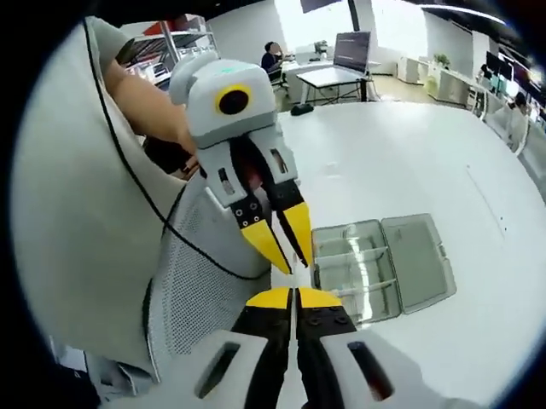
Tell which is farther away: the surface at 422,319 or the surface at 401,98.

the surface at 401,98

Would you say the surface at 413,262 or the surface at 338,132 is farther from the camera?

the surface at 338,132

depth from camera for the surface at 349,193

37.6 cm

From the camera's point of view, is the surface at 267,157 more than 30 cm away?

no

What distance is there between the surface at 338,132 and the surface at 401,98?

302.8 cm

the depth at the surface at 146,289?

15.4 cm

